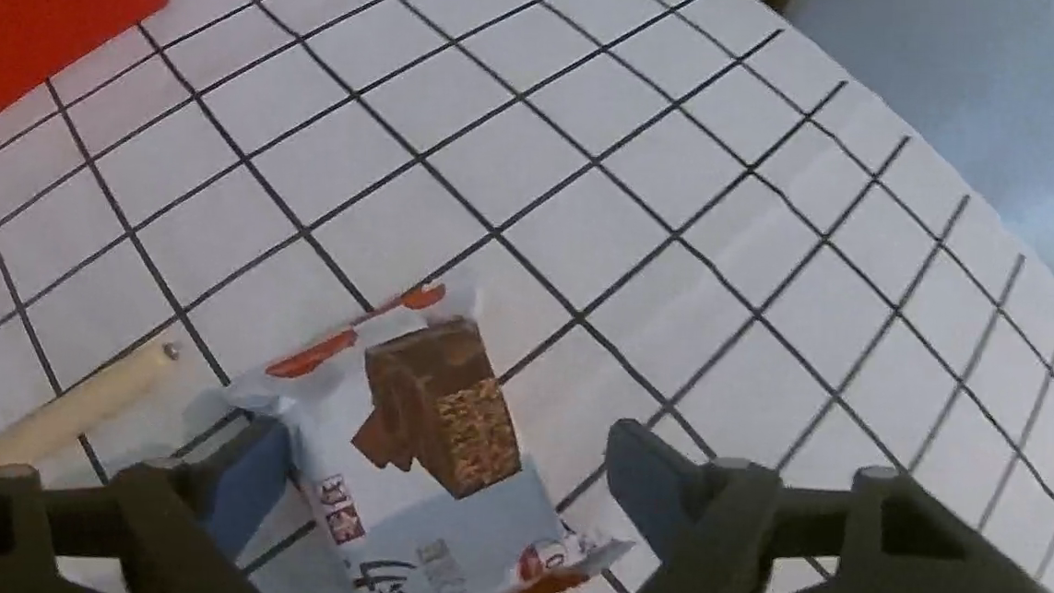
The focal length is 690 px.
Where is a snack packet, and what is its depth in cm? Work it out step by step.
Location: (430, 437)
Edge pixels: (324, 530), (511, 422)
Size in pixels = sqrt((511 - 324)^2 + (530 - 422)^2) = 216 px
Actual size ≈ 5.0 cm
Depth = focal length * actual size / size in pixels = 690 * 5.0 / 216 = 16.0 cm
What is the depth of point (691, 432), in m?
0.18
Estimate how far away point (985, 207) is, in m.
0.23
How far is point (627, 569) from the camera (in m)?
0.17
